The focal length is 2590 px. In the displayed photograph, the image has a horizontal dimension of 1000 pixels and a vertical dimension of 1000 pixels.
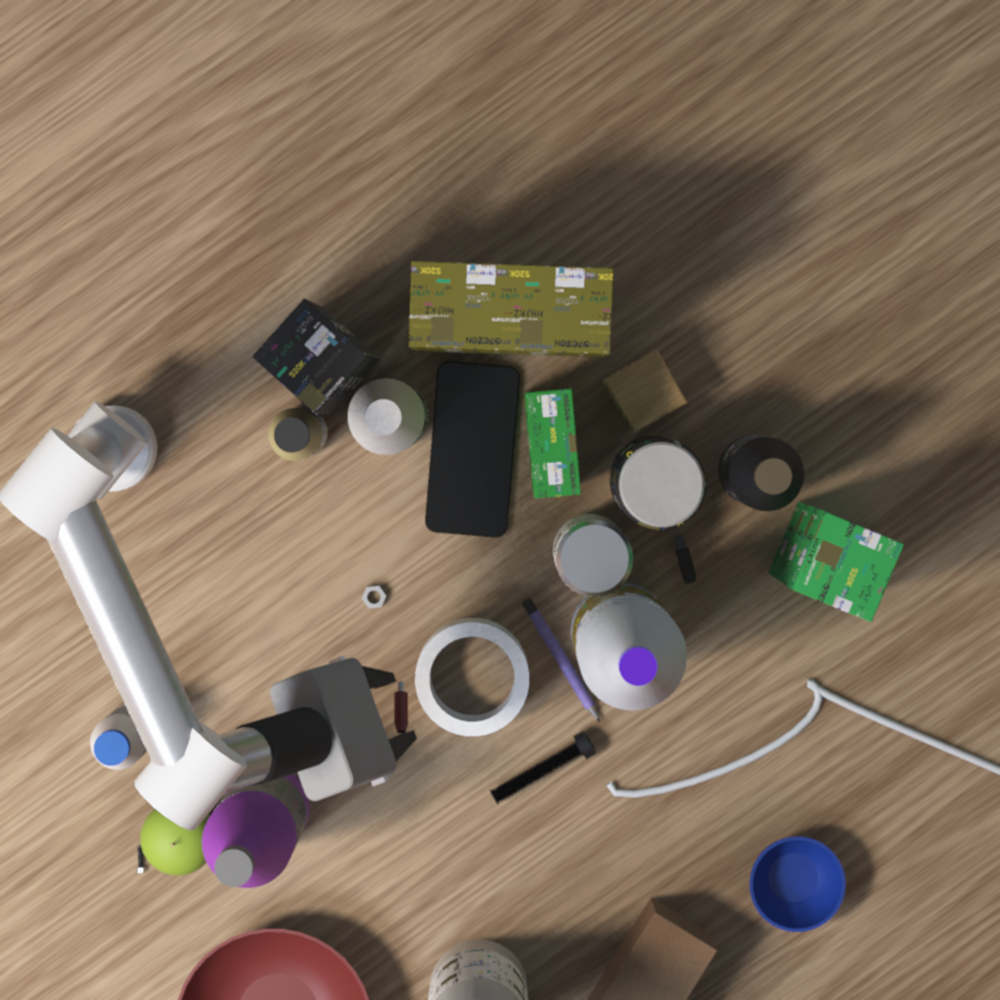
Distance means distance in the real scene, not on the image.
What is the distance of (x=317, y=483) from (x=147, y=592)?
0.598 feet

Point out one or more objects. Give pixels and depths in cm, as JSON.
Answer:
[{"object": "pen", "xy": [560, 657], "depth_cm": 232.7}, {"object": "box", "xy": [315, 357], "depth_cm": 211.7}]

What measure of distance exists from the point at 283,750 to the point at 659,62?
73.3 centimetres

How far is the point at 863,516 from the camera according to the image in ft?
7.65

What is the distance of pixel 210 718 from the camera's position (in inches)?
92.09

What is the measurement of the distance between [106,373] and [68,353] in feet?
0.13

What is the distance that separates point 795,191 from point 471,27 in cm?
32.5

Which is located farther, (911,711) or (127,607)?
(911,711)

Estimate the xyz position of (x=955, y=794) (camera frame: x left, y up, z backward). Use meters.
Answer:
(-0.412, -0.266, -2.342)

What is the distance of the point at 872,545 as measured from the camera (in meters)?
2.14

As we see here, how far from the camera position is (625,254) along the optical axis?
2.32 metres

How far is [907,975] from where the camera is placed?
7.707ft

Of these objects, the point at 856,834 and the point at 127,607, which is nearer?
the point at 127,607

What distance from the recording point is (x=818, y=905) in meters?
2.33

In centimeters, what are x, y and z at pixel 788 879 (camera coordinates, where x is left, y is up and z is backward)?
(-26.1, -34.3, -234.1)

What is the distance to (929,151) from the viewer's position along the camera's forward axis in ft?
7.61

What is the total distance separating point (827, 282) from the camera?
2323 mm
